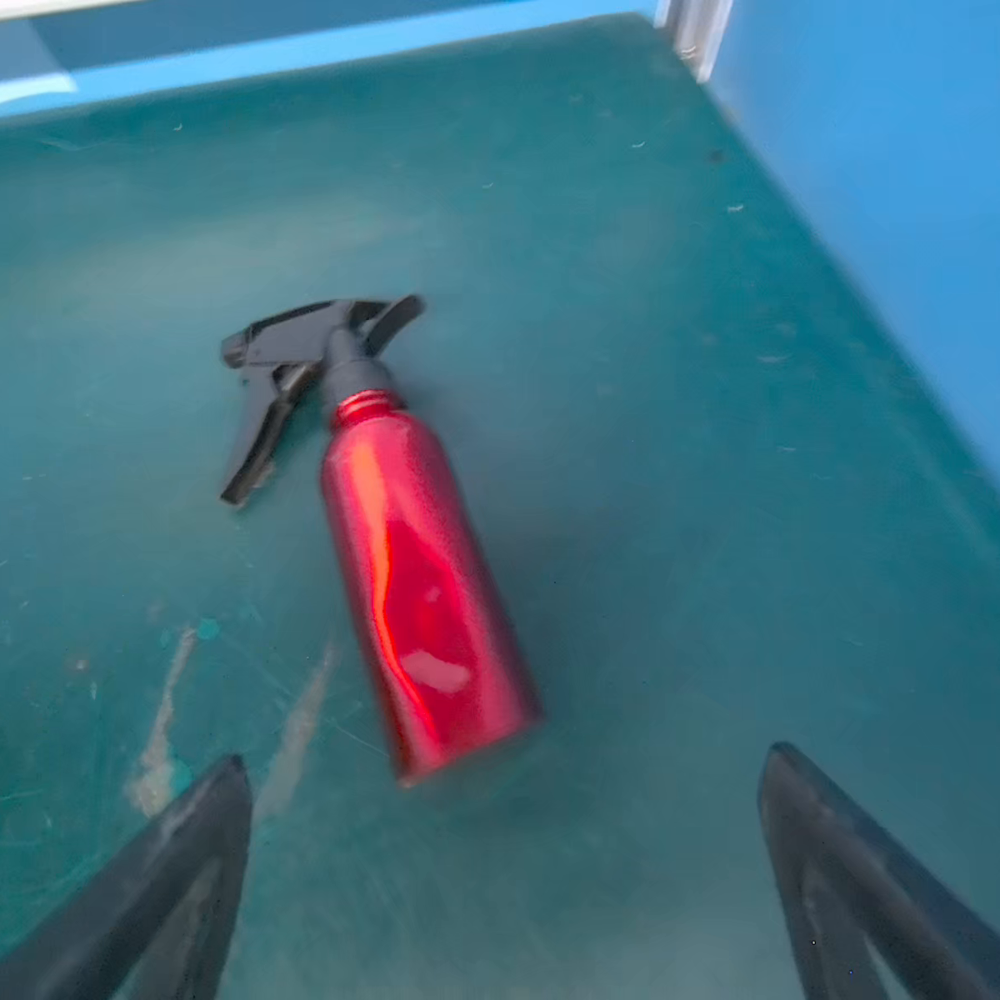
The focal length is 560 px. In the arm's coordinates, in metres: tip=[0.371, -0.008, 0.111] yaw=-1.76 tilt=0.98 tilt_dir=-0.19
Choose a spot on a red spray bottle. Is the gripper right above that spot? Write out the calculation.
Red spray bottle: at (431, 619)
Spot straight below the gripper: (482, 804)
Error right in the picture ~ -0.015 m
Error up in the picture ~ 0.044 m
Picture right, in the arm's axes = (cos(yaw), sin(yaw)) = (cos(-1.76), sin(-1.76)) = (-0.188, -0.982)
Picture up, in the arm's axes = (-sin(yaw), cos(yaw)) = (0.982, -0.188)
Move = error right * picture right + error up * picture up = -0.015 * (-0.188, -0.982) + 0.044 * (0.982, -0.188) = (0.046, 0.006) m
New position = tip + move = (0.371, -0.008) + (0.046, 0.006) = (0.417, -0.002) m
Length of the move = sqrt(0.046**2 + 0.006**2) = 0.046 m
Lined up (within 0.02 m)? 0.046 >= 0.02, so no
